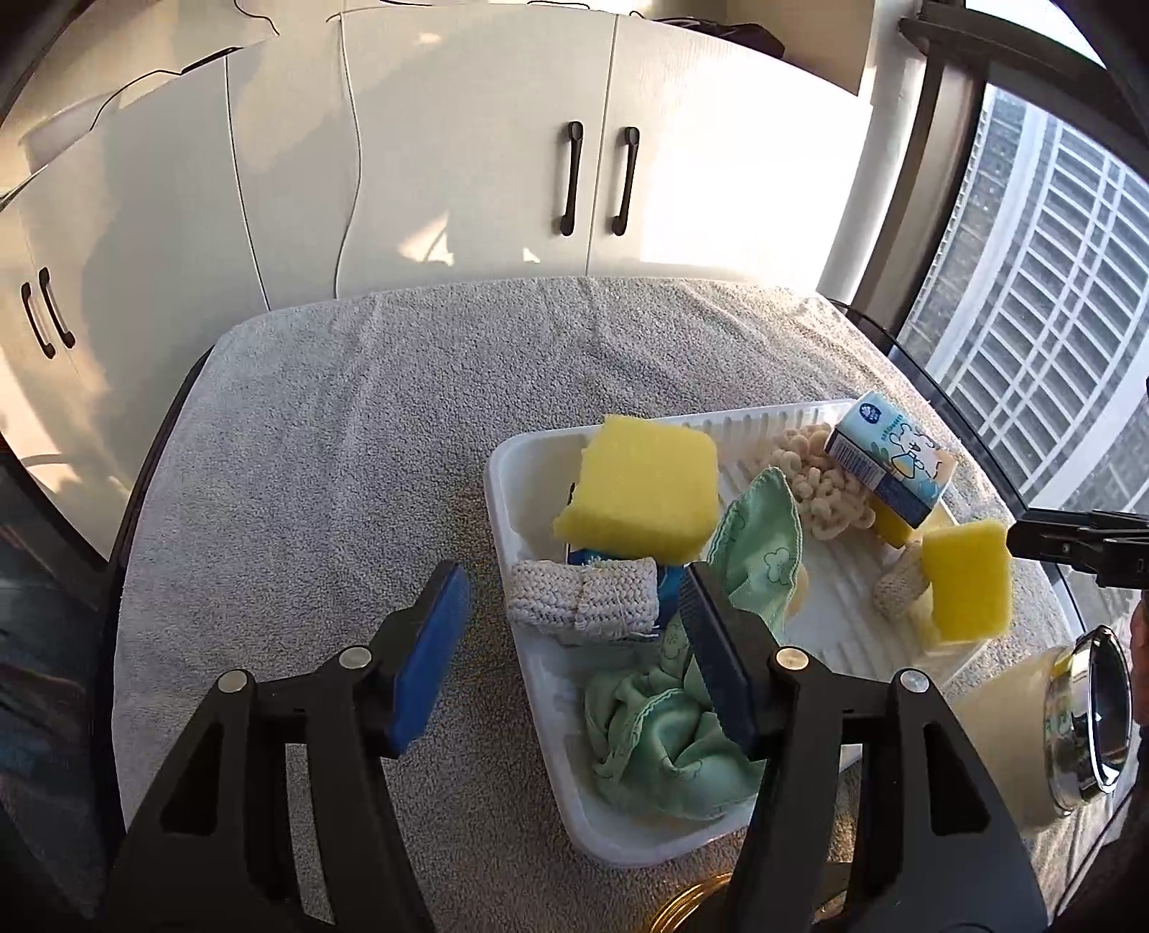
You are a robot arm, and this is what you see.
Depth of the knitted white cloth near [582, 596] from the viewer? Answer in a sentence.
Answer:
Seen from the camera, the knitted white cloth near [582, 596] lies at a depth of 5.8 inches.
Please identify which of the big yellow sponge near [640, 489] and the green cloth near [668, 718] is nearest the camera. Answer in a sentence.
Answer:
Looking at the big yellow sponge near [640, 489] and the green cloth near [668, 718], what sits nearer the lens is the green cloth.
Okay, the grey towel near [345, 446] versus the blue tissue pack near [891, 460]: which one's closer to the camera? Answer in a sentence.
Answer:
When the grey towel near [345, 446] and the blue tissue pack near [891, 460] are compared by distance to the camera, the closer is the blue tissue pack.
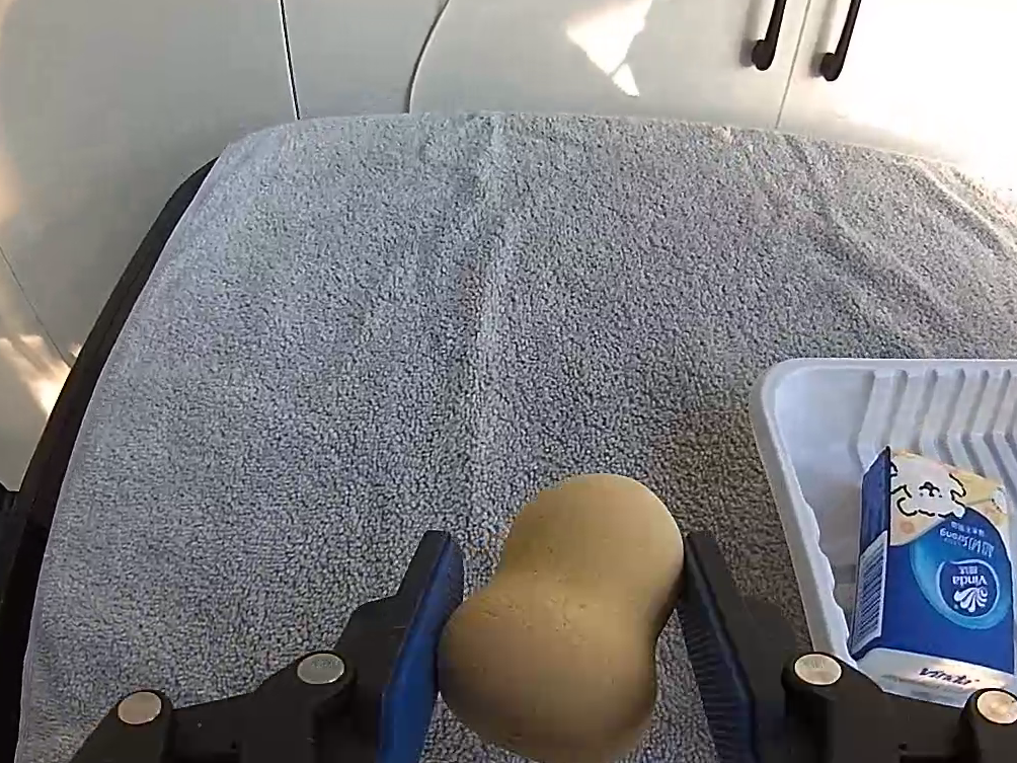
Depth of the tan peanut-shaped sponge near [566, 621] from the viewer? Answer in a sentence.
Answer:
Seen from the camera, the tan peanut-shaped sponge near [566, 621] lies at a depth of 3.5 inches.
Please identify which of the grey towel near [470, 312] and the blue tissue pack near [936, 586] is nearest the camera. Answer in a sentence.
Answer:
Looking at the grey towel near [470, 312] and the blue tissue pack near [936, 586], what sits nearer the lens is the blue tissue pack.
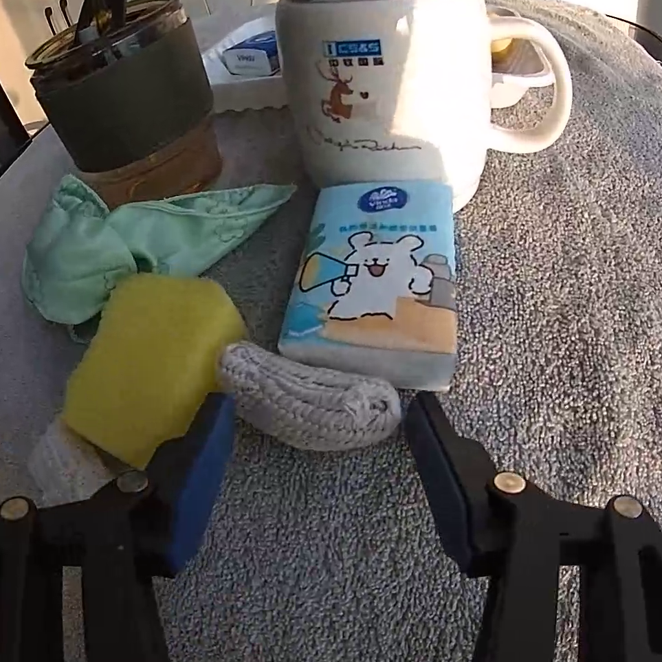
Depth of the rolled grey woven cloth near [310, 403] from the viewer? Answer in a sentence.
Answer:
Seen from the camera, the rolled grey woven cloth near [310, 403] lies at a depth of 4.3 inches.
